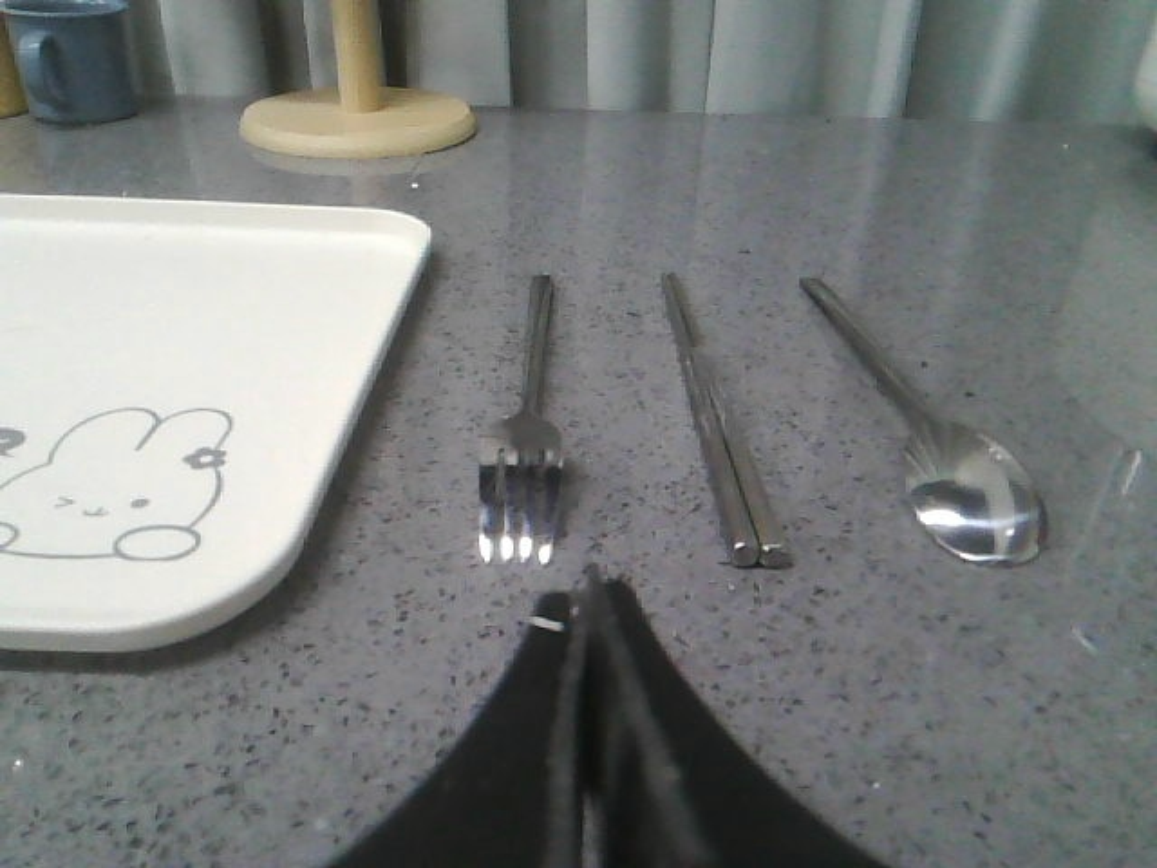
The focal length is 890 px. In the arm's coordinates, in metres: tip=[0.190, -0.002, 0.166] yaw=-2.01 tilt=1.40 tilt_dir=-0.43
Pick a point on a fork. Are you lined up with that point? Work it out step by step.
Fork: pixel (526, 436)
Spot straight below the gripper: below the image
Gap right in the image ≈ -0.020 m
Gap up in the image ≈ 0.136 m
Image right, in the arm's axes = (cos(yaw), sin(yaw)) = (cos(-2.01), sin(-2.01)) = (-0.425, -0.905)
Image up, in the arm's axes = (-sin(yaw), cos(yaw)) = (0.905, -0.425)
Move = gap right · image right + gap up · image up = -0.020 · (-0.425, -0.905) + 0.136 · (0.905, -0.425) = (0.132, -0.040) m
New position = tip + move = (0.190, -0.002) + (0.132, -0.040) = (0.322, -0.042) m
Length of the move = √(0.132² + (-0.040)²) = 0.138 m
Lined up (within 0.02 m)? 0.138 ≥ 0.02, so no
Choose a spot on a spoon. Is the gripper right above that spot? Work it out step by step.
Spoon: pixel (931, 443)
Spot straight below the gripper: below the image
Gap right in the image ≈ 0.105 m
Gap up in the image ≈ 0.151 m
Image right, in the arm's axes = (cos(yaw), sin(yaw)) = (cos(-2.01), sin(-2.01)) = (-0.425, -0.905)
Image up, in the arm's axes = (-sin(yaw), cos(yaw)) = (0.905, -0.425)
Move = gap right · image right + gap up · image up = 0.105 · (-0.425, -0.905) + 0.151 · (0.905, -0.425) = (0.092, -0.159) m
New position = tip + move = (0.190, -0.002) + (0.092, -0.159) = (0.282, -0.161) m
Length of the move = √(0.092² + (-0.159)²) = 0.184 m
Lined up (within 0.02 m)? 0.184 ≥ 0.02, so no
